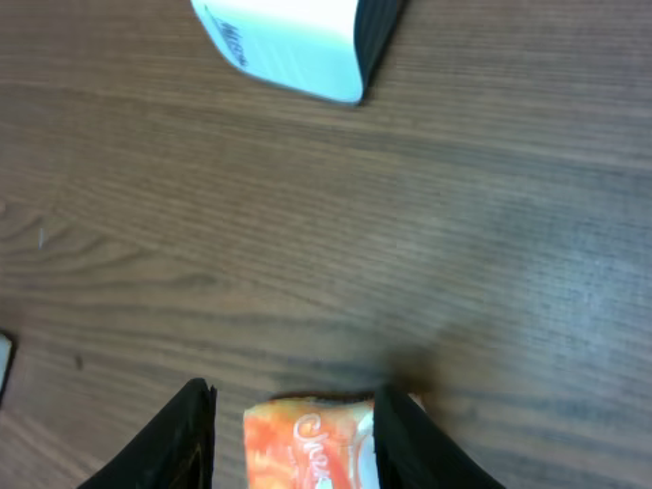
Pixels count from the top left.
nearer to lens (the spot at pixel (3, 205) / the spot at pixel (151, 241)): the spot at pixel (151, 241)
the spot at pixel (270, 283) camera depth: 22cm
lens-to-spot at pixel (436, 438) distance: 7cm
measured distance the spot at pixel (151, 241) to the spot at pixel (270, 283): 8cm
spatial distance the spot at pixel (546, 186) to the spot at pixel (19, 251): 32cm
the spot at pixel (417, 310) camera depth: 20cm
